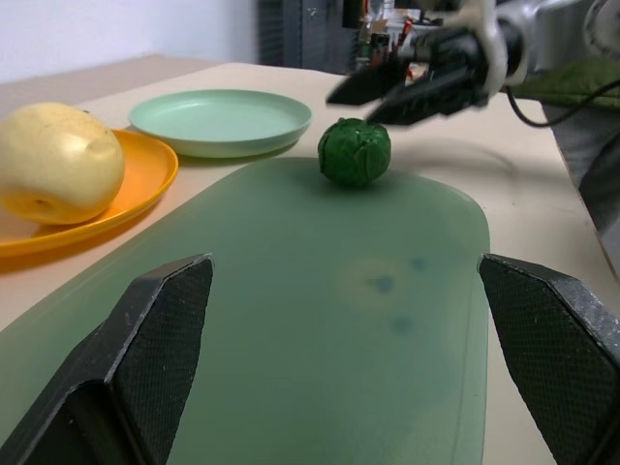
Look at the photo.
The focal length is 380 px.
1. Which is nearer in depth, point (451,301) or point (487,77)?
Point (451,301).
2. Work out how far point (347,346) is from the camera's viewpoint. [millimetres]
172 mm.
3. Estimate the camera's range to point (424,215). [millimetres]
273 mm.
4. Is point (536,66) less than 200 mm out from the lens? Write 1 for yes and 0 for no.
0
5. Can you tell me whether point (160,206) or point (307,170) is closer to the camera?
Point (160,206).
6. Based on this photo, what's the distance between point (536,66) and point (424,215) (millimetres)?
152 mm.
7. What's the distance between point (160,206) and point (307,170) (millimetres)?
126 mm.
